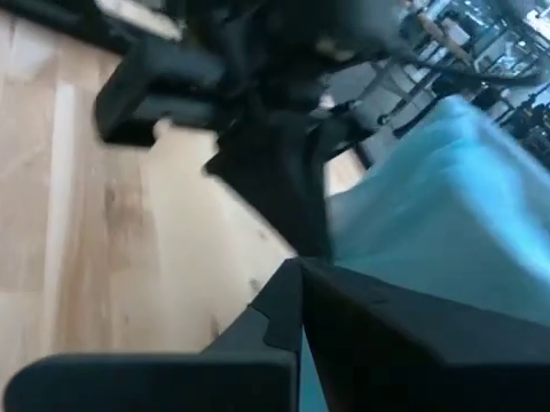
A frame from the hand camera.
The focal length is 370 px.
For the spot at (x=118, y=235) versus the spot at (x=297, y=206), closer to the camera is the spot at (x=297, y=206).
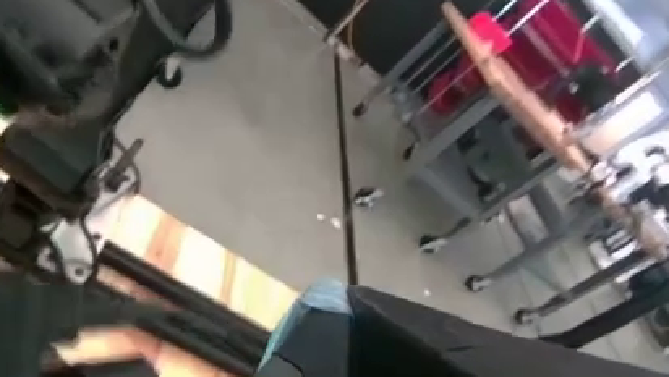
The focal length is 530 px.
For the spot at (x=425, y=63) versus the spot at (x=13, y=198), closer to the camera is the spot at (x=13, y=198).
